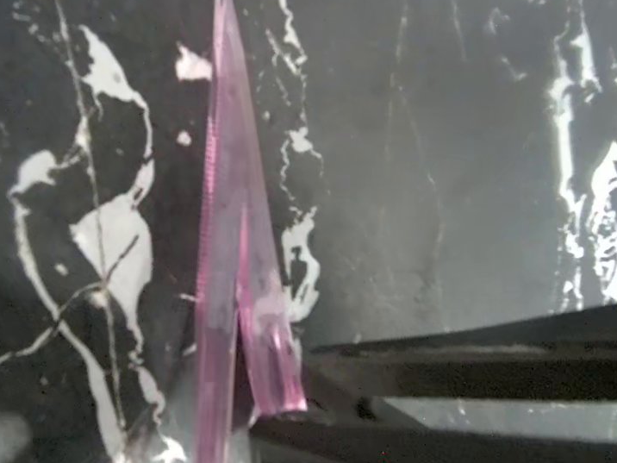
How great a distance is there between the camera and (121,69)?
9.6 centimetres

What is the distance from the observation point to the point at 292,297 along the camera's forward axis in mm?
129

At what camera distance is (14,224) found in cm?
8.8

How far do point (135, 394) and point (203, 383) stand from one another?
1.4 centimetres

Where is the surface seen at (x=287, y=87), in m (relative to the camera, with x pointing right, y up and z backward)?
(-0.005, 0.028, -0.120)

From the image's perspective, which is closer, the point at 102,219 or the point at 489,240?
the point at 102,219

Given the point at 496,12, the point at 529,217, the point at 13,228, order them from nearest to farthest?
the point at 13,228
the point at 496,12
the point at 529,217

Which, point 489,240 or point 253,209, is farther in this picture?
point 489,240

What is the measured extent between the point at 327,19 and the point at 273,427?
0.078 m

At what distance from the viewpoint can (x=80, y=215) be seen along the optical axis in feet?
0.312

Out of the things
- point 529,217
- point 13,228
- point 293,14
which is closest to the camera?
point 13,228

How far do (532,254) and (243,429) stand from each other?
4.22 inches

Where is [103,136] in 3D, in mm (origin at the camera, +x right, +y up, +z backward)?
(-36, 16, -96)

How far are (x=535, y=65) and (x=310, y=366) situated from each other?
10.8 centimetres

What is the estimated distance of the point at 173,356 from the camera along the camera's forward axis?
111mm

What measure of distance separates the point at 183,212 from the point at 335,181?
38mm

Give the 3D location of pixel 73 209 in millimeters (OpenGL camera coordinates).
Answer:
(-41, 4, -94)

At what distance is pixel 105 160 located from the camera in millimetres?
97

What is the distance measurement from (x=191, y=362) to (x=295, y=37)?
66mm

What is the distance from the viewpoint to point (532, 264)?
0.187 m

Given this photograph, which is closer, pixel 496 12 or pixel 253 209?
pixel 253 209

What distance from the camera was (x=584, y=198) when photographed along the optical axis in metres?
0.201

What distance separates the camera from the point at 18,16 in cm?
8.4
